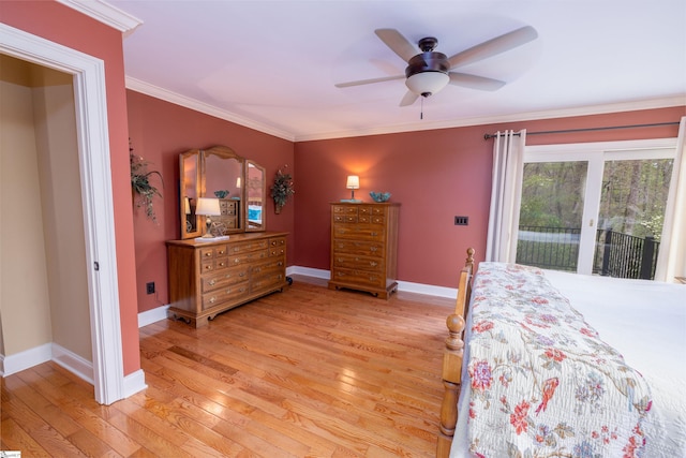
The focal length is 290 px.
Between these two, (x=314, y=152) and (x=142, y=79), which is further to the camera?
(x=314, y=152)

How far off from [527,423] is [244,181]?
12.8 feet

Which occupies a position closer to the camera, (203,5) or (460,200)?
(203,5)

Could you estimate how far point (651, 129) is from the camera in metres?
3.04

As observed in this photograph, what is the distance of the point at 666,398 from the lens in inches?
38.2

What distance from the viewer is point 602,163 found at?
330 cm

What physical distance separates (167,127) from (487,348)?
357cm

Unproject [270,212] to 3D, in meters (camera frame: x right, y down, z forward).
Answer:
(-1.19, -0.26, 4.72)

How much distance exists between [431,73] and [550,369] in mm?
1712

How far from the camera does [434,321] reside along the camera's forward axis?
332 cm

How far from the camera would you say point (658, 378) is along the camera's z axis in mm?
1018

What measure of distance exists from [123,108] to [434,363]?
2965 mm

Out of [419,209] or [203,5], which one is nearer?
[203,5]

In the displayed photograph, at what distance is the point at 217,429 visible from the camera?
1.70 metres

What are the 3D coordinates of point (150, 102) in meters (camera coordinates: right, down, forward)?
(-1.99, -1.31, 2.98)

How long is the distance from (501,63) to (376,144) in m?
2.26

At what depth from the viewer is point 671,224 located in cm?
291

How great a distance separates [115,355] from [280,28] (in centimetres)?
238

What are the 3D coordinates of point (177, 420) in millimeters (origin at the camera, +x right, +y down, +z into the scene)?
(-1016, 1177, 1761)

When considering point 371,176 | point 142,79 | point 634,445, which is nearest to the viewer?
point 634,445

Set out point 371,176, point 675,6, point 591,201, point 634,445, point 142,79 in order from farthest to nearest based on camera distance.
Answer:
point 371,176 → point 591,201 → point 142,79 → point 675,6 → point 634,445

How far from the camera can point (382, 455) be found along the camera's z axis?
5.13ft

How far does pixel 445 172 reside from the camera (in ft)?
13.2
